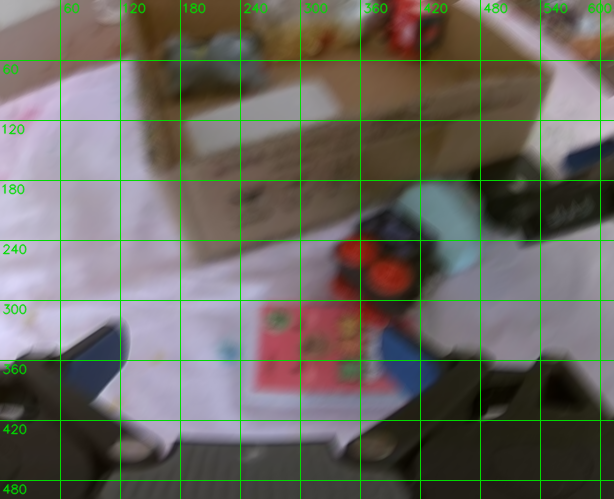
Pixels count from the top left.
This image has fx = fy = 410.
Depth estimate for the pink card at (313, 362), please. Looking through the camera, the pink card at (313, 362) is about 183 millimeters away.
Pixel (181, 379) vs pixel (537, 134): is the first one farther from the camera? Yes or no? No.
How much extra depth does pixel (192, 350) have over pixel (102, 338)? Along the optical axis, pixel (192, 350) lies beyond pixel (102, 338) by 82 millimeters.
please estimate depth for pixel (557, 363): The photo places pixel (557, 363) at a depth of 85 millimeters.
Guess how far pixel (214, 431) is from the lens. Pixel (214, 431) sits 172 millimeters from the camera.
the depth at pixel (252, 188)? Seen from the camera, pixel (252, 188) lies at a depth of 184 millimeters.
